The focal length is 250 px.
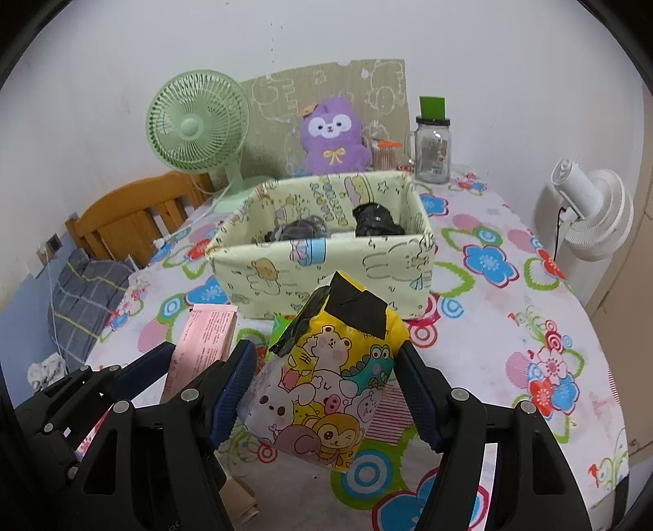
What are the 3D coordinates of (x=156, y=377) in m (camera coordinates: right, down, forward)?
(-0.106, 0.061, 0.124)

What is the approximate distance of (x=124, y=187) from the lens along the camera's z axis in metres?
0.625

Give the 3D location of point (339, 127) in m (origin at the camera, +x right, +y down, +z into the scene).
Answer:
(0.031, -0.317, 0.455)

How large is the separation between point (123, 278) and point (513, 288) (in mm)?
1139

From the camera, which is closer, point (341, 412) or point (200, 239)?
point (341, 412)

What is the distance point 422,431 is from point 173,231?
90.2 cm

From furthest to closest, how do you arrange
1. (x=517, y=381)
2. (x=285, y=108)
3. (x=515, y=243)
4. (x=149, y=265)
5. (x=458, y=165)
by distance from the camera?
(x=458, y=165) → (x=285, y=108) → (x=149, y=265) → (x=515, y=243) → (x=517, y=381)

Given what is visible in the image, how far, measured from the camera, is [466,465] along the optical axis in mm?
42

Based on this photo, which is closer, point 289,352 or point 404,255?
point 289,352

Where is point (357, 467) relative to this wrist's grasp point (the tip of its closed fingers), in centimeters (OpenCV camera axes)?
(2.3, 10.2, 1.8)

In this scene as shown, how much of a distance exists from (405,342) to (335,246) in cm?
9.7

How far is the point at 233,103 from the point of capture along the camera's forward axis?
0.343 meters

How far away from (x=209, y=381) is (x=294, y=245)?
4.98 inches

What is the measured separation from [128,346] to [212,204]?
39.3 cm

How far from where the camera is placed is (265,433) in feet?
0.237

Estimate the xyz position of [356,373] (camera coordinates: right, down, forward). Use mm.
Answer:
(12, 36, 91)

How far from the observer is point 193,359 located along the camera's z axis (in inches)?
5.34

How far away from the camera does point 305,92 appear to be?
1.562 ft

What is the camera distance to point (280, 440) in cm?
7.3

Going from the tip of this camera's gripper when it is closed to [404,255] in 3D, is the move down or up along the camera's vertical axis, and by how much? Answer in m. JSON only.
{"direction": "up", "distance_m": 0.054}

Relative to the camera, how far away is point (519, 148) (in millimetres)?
469

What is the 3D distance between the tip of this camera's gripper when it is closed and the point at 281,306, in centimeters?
11.8

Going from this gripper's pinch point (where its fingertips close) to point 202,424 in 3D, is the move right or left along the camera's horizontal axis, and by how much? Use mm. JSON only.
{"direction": "left", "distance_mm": 40}

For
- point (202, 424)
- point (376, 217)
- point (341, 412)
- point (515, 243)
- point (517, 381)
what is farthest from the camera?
point (515, 243)

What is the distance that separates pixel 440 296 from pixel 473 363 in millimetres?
85

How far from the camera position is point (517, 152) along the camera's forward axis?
0.478 meters

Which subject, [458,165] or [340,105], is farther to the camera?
[458,165]
